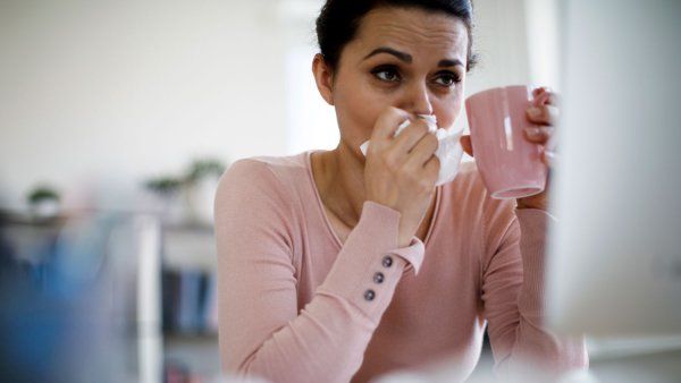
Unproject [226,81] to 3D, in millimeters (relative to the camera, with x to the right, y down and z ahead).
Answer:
(-757, -734, 3773)

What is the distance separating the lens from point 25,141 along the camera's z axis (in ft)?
9.96

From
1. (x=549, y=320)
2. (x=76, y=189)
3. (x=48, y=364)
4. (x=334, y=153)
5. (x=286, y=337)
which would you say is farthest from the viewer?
(x=76, y=189)

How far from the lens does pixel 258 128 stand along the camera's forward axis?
3875mm

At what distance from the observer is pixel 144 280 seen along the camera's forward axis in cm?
289

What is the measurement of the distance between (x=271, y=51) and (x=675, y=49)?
3.69 metres

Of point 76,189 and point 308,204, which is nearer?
point 308,204

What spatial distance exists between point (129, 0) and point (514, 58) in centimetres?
232

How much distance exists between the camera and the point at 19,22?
3090mm

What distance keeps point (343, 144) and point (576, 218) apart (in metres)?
0.63

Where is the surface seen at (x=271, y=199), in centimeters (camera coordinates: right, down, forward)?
(-11, 1, 92)

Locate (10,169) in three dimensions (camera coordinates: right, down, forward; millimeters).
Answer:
(-1716, -115, 2961)

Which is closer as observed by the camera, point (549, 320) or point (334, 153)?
point (549, 320)

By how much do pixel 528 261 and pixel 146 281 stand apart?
2423 millimetres

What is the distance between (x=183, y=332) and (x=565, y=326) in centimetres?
289

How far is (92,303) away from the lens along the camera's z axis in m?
2.46

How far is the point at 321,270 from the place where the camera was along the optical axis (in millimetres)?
962

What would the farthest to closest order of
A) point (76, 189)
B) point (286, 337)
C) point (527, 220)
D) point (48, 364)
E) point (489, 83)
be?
point (76, 189) → point (489, 83) → point (48, 364) → point (527, 220) → point (286, 337)

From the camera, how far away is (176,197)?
3.42 m

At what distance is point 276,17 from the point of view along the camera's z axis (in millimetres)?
3975

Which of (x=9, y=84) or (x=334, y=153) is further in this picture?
(x=9, y=84)

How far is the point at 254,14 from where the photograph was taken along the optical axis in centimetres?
395

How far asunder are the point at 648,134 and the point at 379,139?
1.31 ft
